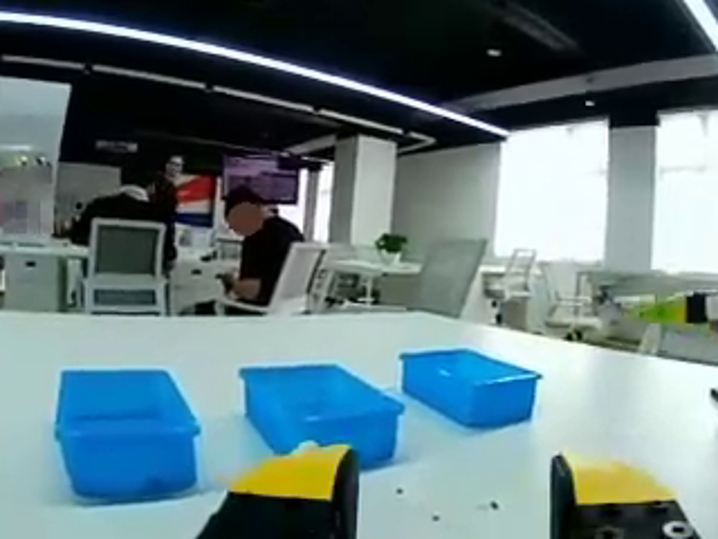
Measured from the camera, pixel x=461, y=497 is 37 cm away.
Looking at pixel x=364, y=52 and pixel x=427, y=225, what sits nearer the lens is pixel x=364, y=52.
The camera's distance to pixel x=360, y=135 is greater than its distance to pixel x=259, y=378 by 465 cm.
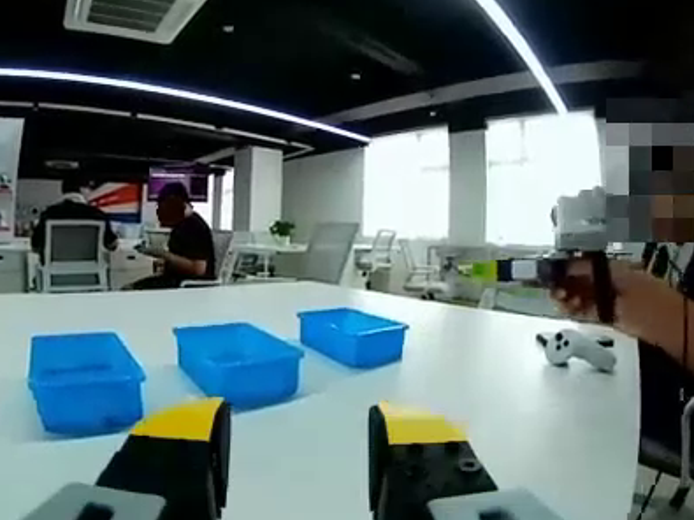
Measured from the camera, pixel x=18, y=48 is 185 cm away.
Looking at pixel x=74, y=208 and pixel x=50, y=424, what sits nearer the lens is pixel x=50, y=424.
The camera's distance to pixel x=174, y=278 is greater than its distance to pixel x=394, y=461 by 210 cm.
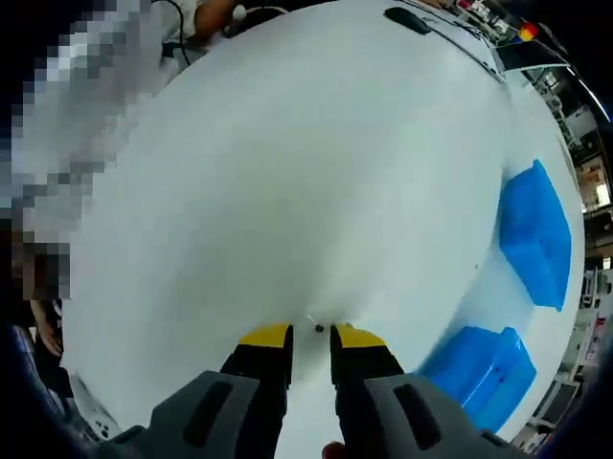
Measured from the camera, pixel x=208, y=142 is 15 cm away.
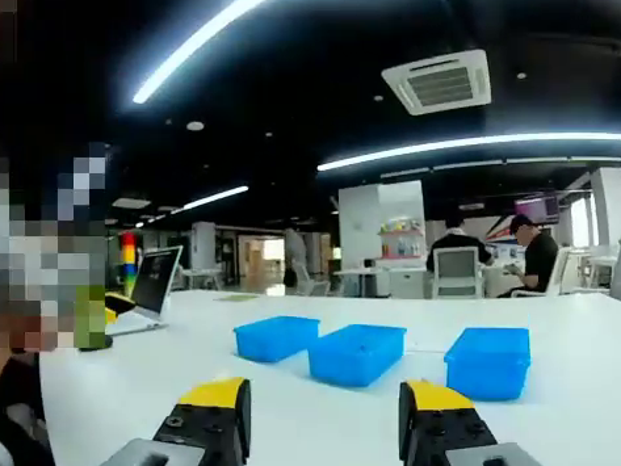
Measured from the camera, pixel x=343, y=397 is 34 cm away.
